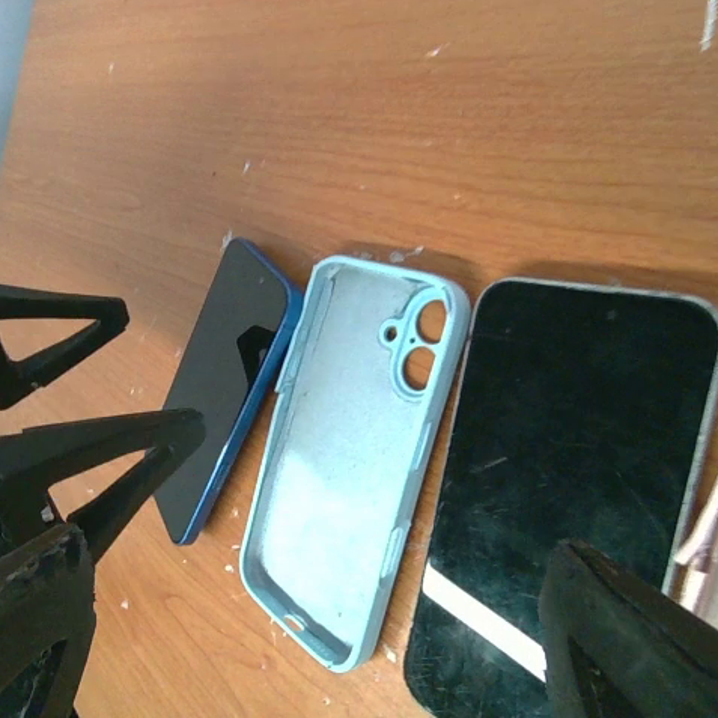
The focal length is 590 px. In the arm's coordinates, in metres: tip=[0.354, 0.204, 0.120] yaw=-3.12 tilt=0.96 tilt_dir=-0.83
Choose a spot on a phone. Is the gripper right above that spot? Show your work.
Phone: at (592, 383)
Where the gripper would land: (571, 512)
Error right in the image ≈ 0.010 m
Error up in the image ≈ 0.036 m
Image right, in the arm's axes = (cos(yaw), sin(yaw)) = (cos(-3.12), sin(-3.12)) = (-1.000, -0.022)
Image up, in the arm's axes = (-sin(yaw), cos(yaw)) = (0.022, -1.000)
Move = error right × image right + error up × image up = 0.010 × (-1.000, -0.022) + 0.036 × (0.022, -1.000) = (-0.009, -0.036) m
New position = tip + move = (0.354, 0.204) + (-0.009, -0.036) = (0.345, 0.168) m
Length of the move = √((-0.009)² + (-0.036)²) = 0.037 m
Lined up (within 0.02 m)? 0.037 ≥ 0.02, so no
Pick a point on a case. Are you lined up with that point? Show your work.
Case: at (351, 432)
Where the gripper would land: (571, 512)
Error right in the image ≈ -0.085 m
Error up in the image ≈ 0.027 m
Image right, in the arm's axes = (cos(yaw), sin(yaw)) = (cos(-3.12), sin(-3.12)) = (-1.000, -0.022)
Image up, in the arm's axes = (-sin(yaw), cos(yaw)) = (0.022, -1.000)
Move = error right × image right + error up × image up = -0.085 × (-1.000, -0.022) + 0.027 × (0.022, -1.000) = (0.086, -0.025) m
New position = tip + move = (0.354, 0.204) + (0.086, -0.025) = (0.440, 0.179) m
Length of the move = √(0.086² + (-0.025)²) = 0.090 m
Lined up (within 0.02 m)? 0.090 ≥ 0.02, so no
